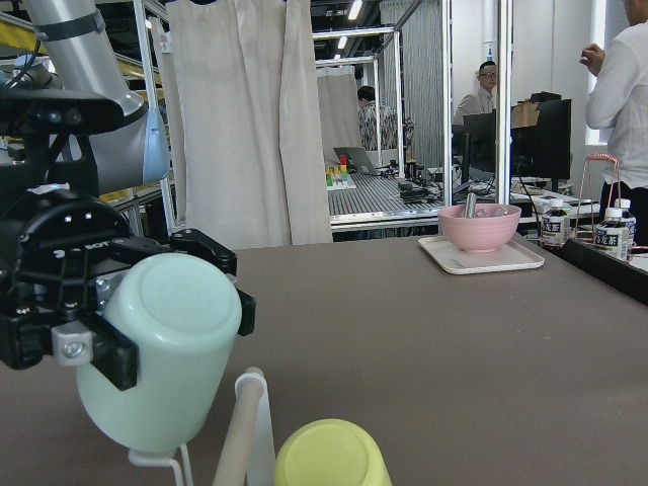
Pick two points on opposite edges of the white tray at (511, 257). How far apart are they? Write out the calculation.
Real size ≈ 25.1 cm
Edges: (428, 253), (544, 262)
Apparent size = sqrt((544 - 428)^2 + (262 - 253)^2) = 116 px
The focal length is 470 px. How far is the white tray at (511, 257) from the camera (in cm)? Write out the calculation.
Depth = focal length * real size / apparent size = 470 * 25.1 / 116 = 101.7 cm
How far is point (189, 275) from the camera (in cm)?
26.0
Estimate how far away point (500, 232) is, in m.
1.100
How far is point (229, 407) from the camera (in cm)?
57.9
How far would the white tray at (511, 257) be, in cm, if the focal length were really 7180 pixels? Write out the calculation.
Depth = focal length * real size / apparent size = 7180 * 25.1 / 116 = 1553.6 cm
